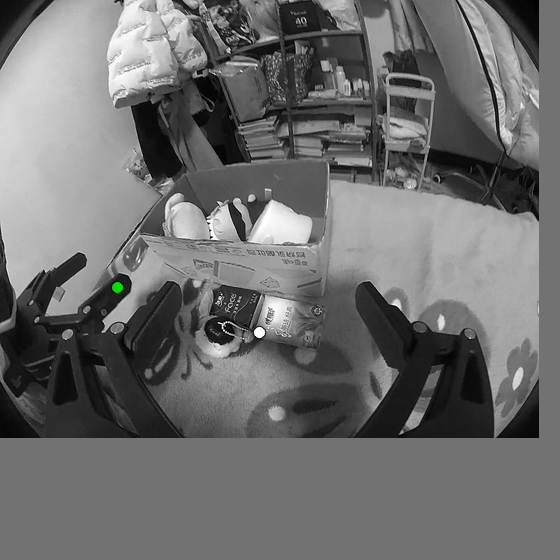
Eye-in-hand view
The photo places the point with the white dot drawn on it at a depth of 210mm.
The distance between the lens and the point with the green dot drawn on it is 121mm.
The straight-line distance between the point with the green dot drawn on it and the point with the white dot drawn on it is 154mm.
